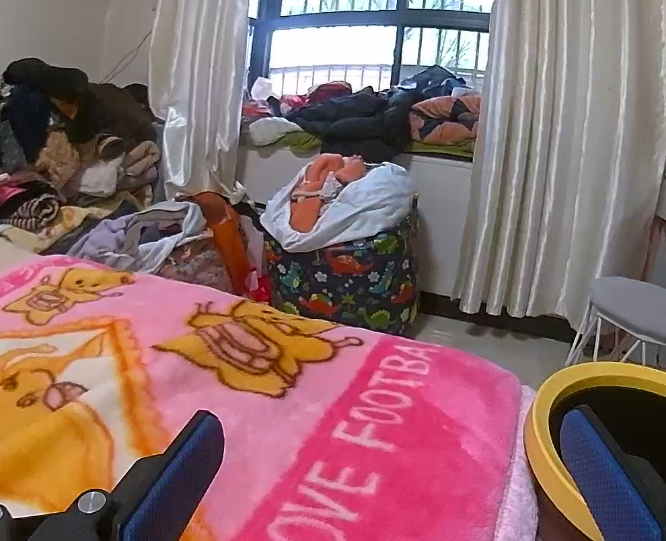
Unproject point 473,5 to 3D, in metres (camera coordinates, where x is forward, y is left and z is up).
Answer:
(1.910, -0.735, 1.535)

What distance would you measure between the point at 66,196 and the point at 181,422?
1.563 m

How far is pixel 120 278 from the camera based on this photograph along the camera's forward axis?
644mm

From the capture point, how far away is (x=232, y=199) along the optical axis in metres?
1.847

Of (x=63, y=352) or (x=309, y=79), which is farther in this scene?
(x=309, y=79)

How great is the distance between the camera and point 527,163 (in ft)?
4.125

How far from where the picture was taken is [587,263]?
4.174ft

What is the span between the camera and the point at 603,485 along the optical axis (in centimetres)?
7.0

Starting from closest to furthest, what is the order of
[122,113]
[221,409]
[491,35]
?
1. [221,409]
2. [491,35]
3. [122,113]

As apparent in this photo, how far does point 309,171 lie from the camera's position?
1.366 m

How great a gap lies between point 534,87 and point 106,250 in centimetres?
152.9

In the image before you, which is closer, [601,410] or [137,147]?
[601,410]

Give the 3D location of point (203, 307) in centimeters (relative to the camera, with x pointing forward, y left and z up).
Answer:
(51.3, 16.7, -4.5)

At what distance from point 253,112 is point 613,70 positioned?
160.1 centimetres

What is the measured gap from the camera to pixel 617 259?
1.196 metres

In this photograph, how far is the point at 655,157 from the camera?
107.3 centimetres

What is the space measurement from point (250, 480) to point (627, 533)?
10.42 inches

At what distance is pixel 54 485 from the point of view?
223 millimetres

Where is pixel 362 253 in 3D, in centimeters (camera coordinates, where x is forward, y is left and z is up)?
(124.8, -8.8, 5.2)

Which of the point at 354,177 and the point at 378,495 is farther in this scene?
the point at 354,177

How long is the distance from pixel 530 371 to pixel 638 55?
1191mm

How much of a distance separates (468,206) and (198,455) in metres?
1.427

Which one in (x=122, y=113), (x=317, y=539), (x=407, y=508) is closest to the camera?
(x=317, y=539)
